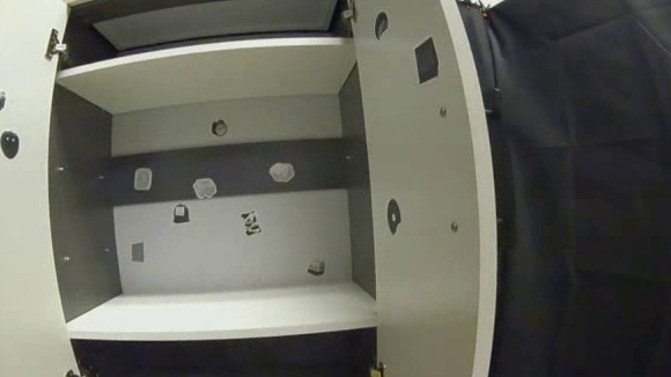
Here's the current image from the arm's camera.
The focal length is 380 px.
Which is farther out, the surface at column 454, row 186 or the surface at column 227, row 142? Tell me briefly.
=> My answer is the surface at column 227, row 142.
Let me know the depth of the surface at column 470, row 228. Tell me briefly.
=> Estimated at 24.4 centimeters.
please estimate depth for the surface at column 427, row 310
Tell me briefly.
=> 31.0 centimeters.
Is the separation between the surface at column 72, row 200 and the camera under 71 centimeters?
=> Yes.
How far back from the lens is the surface at column 568, row 191? Tell me briefly.
=> Around 86.7 centimeters.
Can you estimate how far the surface at column 46, row 111 is from the surface at column 454, row 186? Tell me briefly.
=> That's roughly 54.1 centimeters.
How much distance separates the camera from the surface at column 46, row 111? Tell me briefly.
=> Approximately 41.0 centimeters.
